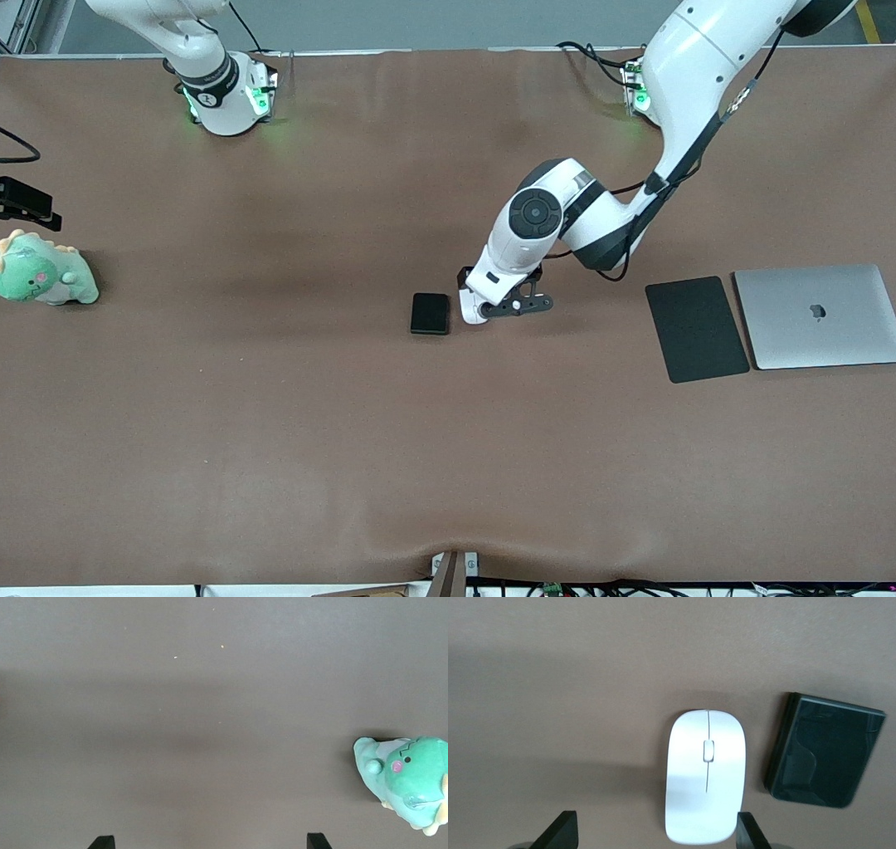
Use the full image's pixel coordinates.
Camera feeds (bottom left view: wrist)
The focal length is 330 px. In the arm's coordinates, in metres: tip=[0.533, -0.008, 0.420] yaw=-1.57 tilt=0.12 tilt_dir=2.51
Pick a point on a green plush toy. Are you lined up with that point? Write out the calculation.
Green plush toy: pixel (416, 781)
Spot straight below the gripper: (241, 704)
Offset right in the image ≈ 0.232 m
Offset up in the image ≈ -0.074 m
Image right, in the arm's axes = (cos(yaw), sin(yaw)) = (cos(-1.57), sin(-1.57)) = (0.001, -1.000)
Image up, in the arm's axes = (-sin(yaw), cos(yaw)) = (1.000, 0.001)
Move = offset right × image right + offset up × image up = 0.232 × (0.001, -1.000) + (-0.074) × (1.000, 0.001) = (-0.074, -0.232) m
Target = tip + move = (0.533, -0.008) + (-0.074, -0.232) = (0.459, -0.240) m
Length of the move = √((-0.074)² + (-0.232)²) = 0.244 m
Lined up (within 0.02 m)? 0.244 ≥ 0.02, so no
